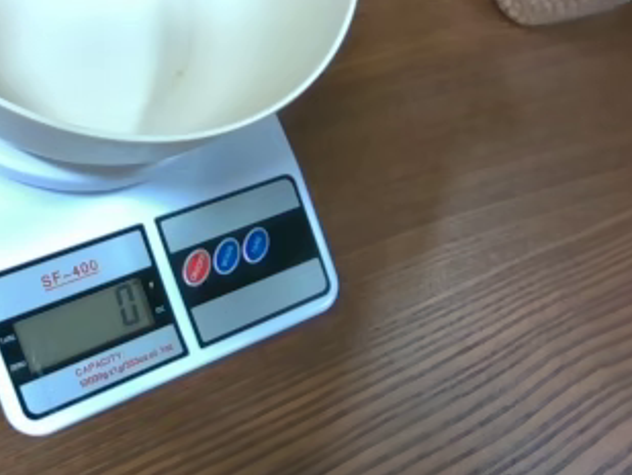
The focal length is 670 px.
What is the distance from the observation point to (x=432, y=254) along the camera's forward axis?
35.1 centimetres

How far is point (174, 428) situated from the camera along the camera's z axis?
0.868 ft

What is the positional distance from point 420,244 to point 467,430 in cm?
9.3

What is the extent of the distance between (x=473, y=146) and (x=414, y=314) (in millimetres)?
104

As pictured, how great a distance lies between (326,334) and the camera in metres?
0.310

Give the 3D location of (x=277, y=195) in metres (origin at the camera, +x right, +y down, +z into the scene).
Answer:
(-0.018, -0.018, 0.291)

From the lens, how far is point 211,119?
0.799ft

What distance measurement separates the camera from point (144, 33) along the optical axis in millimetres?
260

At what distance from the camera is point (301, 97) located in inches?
13.27

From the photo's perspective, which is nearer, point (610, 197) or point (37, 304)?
point (37, 304)

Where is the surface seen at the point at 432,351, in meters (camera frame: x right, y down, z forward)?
(0.055, 0.056, 0.336)

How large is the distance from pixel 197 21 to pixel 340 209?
0.371 feet

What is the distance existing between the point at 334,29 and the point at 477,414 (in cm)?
20.7

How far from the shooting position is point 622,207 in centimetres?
42.7

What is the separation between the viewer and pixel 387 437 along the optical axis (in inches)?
12.30

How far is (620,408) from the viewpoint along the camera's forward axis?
0.387 meters

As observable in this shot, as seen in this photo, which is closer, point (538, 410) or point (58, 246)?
point (58, 246)

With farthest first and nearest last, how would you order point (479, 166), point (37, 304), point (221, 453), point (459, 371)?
1. point (479, 166)
2. point (459, 371)
3. point (221, 453)
4. point (37, 304)

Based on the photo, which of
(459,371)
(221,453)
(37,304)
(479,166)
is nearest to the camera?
(37,304)

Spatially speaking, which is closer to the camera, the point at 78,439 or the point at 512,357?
the point at 78,439

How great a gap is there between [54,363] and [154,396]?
4.8 cm

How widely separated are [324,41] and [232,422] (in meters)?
0.157

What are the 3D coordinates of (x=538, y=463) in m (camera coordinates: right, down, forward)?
(0.109, 0.114, 0.351)
